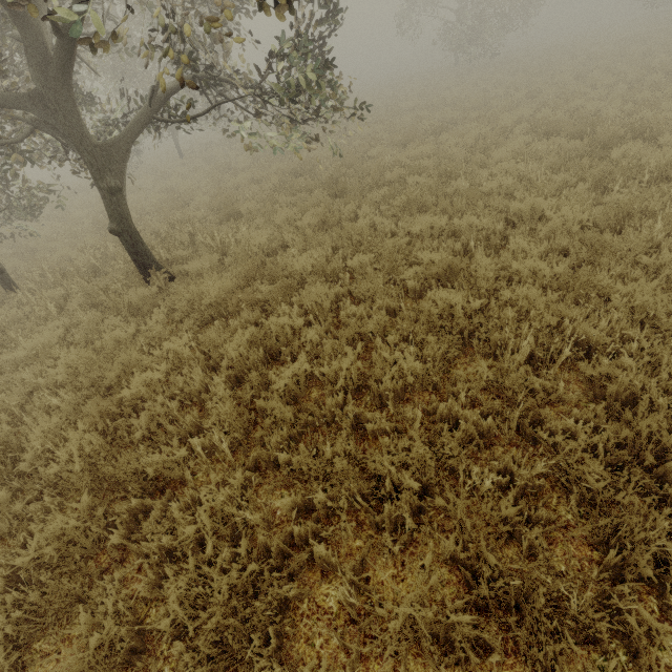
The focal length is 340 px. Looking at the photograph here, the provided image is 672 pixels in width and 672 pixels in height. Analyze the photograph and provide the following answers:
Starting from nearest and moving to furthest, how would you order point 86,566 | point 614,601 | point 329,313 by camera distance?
point 614,601
point 86,566
point 329,313

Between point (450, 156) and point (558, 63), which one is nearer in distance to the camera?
point (450, 156)

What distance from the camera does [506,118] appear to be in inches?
416

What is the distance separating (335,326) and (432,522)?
3060 mm

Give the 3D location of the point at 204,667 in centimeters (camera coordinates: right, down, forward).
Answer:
(-84, 211, 214)

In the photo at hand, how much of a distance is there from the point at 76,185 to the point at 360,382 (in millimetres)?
26602

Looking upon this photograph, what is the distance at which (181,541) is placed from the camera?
2912mm

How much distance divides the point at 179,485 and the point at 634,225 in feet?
23.3

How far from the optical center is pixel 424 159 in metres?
9.12

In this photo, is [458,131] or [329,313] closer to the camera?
[329,313]

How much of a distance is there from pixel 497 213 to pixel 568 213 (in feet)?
4.83

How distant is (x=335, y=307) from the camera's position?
17.1 ft

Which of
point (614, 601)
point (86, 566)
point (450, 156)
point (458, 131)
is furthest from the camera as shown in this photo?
point (458, 131)

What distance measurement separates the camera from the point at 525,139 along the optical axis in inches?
353

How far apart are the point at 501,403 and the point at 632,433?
1.13m

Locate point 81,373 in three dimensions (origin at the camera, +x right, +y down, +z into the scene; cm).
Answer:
(-356, 52, 470)

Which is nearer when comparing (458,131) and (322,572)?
(322,572)

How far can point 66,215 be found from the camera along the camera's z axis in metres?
14.7

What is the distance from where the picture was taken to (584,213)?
16.2 feet

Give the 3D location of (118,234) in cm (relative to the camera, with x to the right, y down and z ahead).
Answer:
(-406, -189, 627)

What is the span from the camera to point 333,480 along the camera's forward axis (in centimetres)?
262

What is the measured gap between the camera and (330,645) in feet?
7.78
